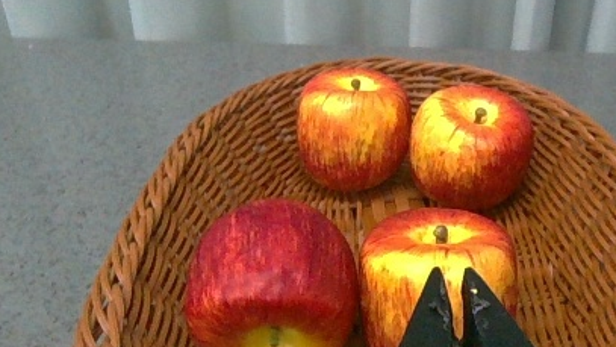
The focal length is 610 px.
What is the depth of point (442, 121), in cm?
33.2
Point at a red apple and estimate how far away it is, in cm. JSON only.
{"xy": [353, 109], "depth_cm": 34.5}
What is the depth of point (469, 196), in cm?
33.6
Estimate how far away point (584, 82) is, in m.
0.579
